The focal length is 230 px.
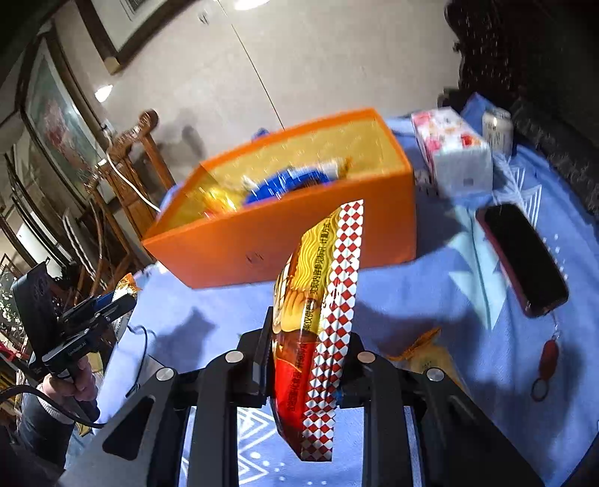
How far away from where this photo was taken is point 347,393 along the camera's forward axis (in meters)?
0.064

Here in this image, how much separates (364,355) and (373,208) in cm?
14.1

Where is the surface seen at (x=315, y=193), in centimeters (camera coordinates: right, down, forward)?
(1.2, -5.1, 18.3)

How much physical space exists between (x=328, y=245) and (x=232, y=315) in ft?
0.797

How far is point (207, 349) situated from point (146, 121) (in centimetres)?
56.4

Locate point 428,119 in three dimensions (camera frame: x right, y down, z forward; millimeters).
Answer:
(209, -222, 287)

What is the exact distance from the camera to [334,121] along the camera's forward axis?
1.056 ft

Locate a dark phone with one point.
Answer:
(524, 258)

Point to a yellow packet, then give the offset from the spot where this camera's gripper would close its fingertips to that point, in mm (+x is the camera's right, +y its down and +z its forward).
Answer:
(431, 356), offset (103, 45, 22)

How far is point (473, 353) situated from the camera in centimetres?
15.0

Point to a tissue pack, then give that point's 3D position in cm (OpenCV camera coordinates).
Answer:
(453,150), at (18.9, -13.0, 21.8)

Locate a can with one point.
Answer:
(496, 130)

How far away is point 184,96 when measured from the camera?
484mm

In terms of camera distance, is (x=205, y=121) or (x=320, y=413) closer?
(x=320, y=413)

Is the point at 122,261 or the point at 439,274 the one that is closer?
the point at 439,274

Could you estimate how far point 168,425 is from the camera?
44mm

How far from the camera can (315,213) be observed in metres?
0.199

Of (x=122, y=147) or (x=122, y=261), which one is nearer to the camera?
(x=122, y=147)

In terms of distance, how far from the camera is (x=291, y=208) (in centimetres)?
19.7

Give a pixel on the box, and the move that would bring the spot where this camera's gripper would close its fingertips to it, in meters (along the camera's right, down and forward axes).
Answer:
(249, 247), offset (-0.055, -0.045, 0.115)

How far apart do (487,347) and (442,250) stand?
0.120 metres

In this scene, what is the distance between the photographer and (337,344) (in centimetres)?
6.9
